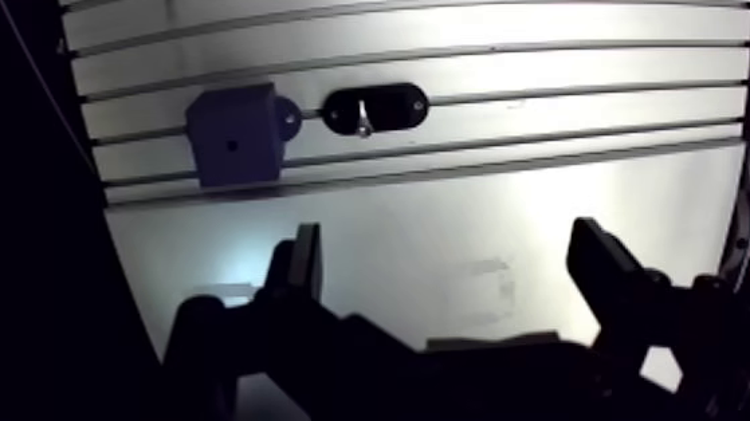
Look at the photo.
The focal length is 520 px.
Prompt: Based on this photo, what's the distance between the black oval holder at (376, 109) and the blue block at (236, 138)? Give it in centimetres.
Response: about 13.8 centimetres

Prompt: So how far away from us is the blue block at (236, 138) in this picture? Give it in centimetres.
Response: about 44.6 centimetres

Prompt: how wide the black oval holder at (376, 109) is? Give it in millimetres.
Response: about 45 millimetres

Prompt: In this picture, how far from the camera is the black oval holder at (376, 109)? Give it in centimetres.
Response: about 49.7 centimetres

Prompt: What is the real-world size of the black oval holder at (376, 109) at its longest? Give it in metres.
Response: about 0.106 metres

